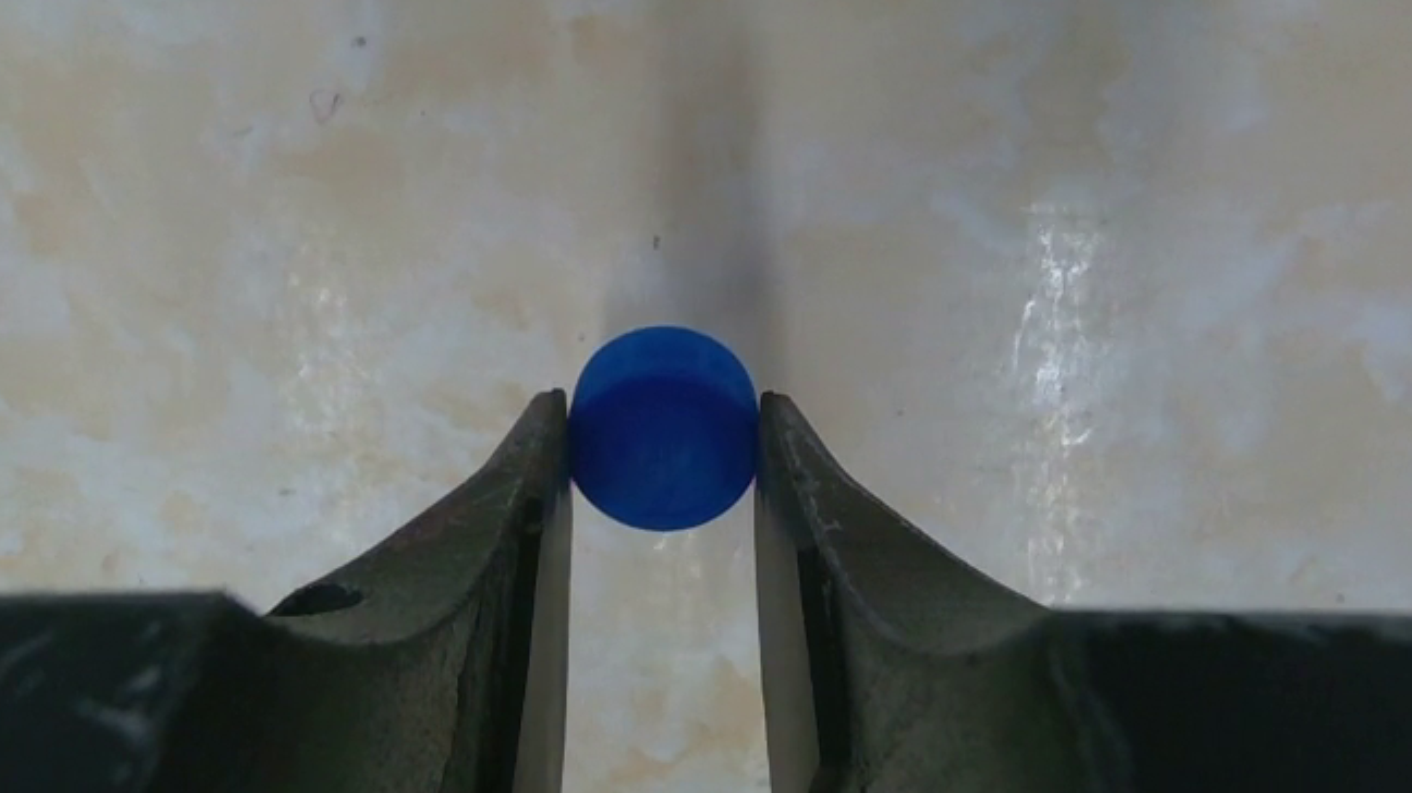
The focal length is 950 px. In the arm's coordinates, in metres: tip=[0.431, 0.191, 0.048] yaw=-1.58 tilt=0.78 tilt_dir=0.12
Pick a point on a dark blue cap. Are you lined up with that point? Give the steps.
Dark blue cap: pixel (661, 408)
Spot straight below the gripper: (672, 413)
Gap right in the picture ~ 0.001 m
Gap up in the picture ~ 0.005 m
Picture right, in the arm's axes = (cos(yaw), sin(yaw)) = (cos(-1.58), sin(-1.58)) = (-0.009, -1.000)
Picture up, in the arm's axes = (-sin(yaw), cos(yaw)) = (1.000, -0.009)
Move = gap right * picture right + gap up * picture up = 0.001 * (-0.009, -1.000) + 0.005 * (1.000, -0.009) = (0.005, -0.001) m
New position = tip + move = (0.431, 0.191) + (0.005, -0.001) = (0.436, 0.190) m
Distance to move = sqrt(0.005**2 + (-0.001)**2) = 0.005 m
Lined up (within 0.02 m)? 0.005 < 0.02, so yes
